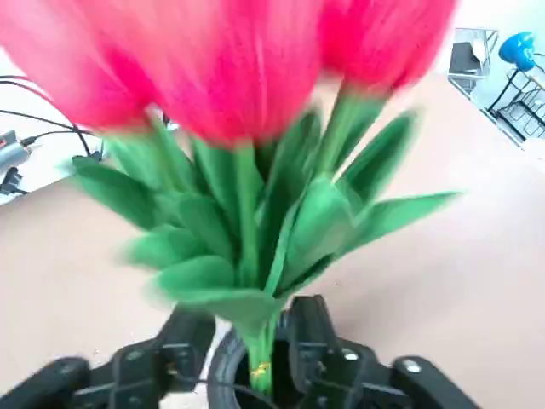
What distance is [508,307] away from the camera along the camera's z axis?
42.5 cm

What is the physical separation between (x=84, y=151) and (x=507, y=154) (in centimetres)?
70.4

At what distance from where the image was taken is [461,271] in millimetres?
449

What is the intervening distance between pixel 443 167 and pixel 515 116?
126.1 cm

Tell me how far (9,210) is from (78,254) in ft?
0.51

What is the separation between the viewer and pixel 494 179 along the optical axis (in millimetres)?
508

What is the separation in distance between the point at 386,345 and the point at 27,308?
0.49 metres

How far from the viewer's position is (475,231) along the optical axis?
47.3cm

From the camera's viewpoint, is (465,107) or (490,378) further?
(465,107)

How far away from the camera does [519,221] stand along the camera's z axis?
0.47 m

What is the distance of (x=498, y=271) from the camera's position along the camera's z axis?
0.45 meters

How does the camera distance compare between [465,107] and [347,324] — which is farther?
[465,107]

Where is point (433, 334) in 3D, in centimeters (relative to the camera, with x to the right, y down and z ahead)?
(20.1, 16.1, 41.6)

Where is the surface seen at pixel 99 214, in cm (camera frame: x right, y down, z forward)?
(-27.7, 1.0, 51.7)

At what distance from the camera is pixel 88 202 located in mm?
527

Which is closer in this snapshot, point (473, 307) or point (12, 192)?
point (473, 307)

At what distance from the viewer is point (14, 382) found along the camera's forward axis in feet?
1.37
